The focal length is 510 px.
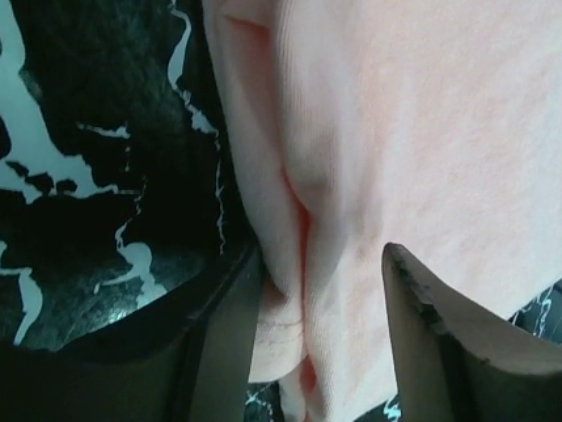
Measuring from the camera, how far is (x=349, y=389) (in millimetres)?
198

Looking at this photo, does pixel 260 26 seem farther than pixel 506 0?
No

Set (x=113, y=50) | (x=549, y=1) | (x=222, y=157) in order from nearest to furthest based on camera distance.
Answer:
(x=113, y=50) → (x=222, y=157) → (x=549, y=1)

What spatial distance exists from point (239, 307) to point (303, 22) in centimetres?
6.5

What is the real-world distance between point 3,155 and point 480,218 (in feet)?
0.558

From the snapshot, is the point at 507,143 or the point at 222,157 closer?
the point at 222,157

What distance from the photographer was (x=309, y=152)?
125 mm

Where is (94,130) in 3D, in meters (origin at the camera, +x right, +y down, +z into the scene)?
(-0.040, -0.017, 0.112)

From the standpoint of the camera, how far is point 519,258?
9.44 inches

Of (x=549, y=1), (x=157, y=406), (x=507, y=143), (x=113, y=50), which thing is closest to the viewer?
(x=157, y=406)

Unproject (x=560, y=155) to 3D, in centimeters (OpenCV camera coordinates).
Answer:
(12.4, -2.5, 21.5)

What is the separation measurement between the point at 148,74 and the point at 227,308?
5.3 centimetres

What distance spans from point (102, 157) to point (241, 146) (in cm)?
3.1

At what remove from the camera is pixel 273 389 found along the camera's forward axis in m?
0.203

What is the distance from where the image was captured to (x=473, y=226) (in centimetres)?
20.4

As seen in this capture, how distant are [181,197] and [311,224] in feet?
0.116

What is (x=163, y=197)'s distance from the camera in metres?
0.131

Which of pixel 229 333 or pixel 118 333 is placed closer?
pixel 118 333

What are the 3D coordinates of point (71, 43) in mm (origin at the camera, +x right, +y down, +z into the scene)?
(-41, -32, 101)

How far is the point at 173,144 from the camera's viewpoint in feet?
0.412

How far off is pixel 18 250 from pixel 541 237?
223 millimetres

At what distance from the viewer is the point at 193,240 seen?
0.144 m

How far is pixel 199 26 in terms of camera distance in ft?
0.377
